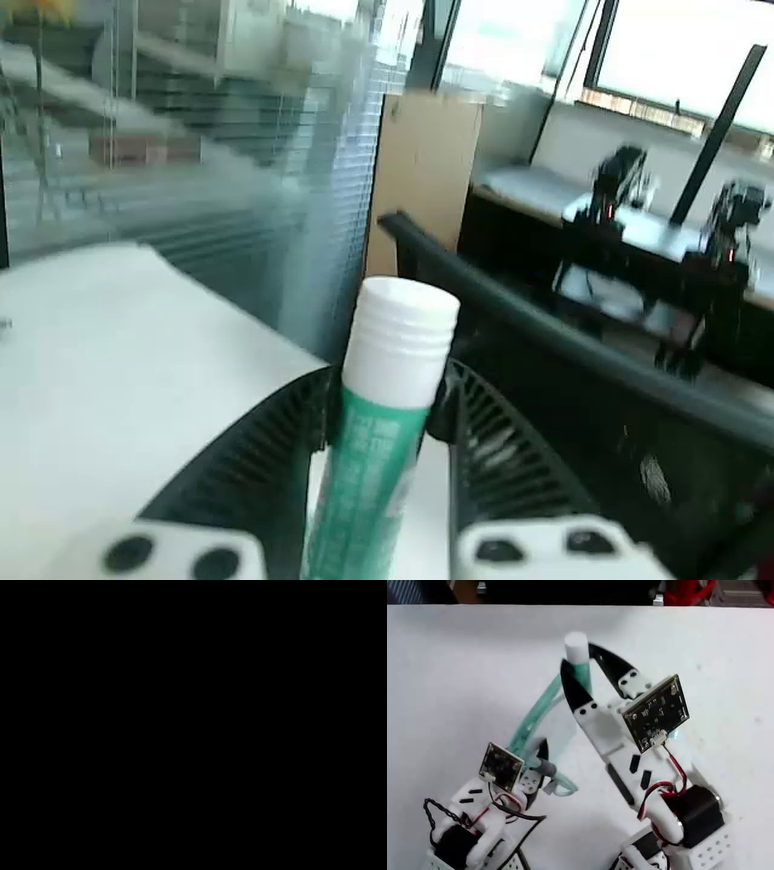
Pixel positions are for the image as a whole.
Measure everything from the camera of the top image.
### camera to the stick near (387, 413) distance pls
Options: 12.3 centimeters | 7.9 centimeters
12.3 centimeters

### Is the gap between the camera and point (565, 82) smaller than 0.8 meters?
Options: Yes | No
No

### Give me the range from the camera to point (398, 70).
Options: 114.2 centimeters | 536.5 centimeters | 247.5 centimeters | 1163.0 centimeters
114.2 centimeters

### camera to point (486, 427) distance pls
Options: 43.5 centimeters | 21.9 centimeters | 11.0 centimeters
11.0 centimeters

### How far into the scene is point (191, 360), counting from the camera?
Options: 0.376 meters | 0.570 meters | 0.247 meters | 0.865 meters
0.570 meters

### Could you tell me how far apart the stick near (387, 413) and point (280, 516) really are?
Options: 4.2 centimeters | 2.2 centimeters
4.2 centimeters

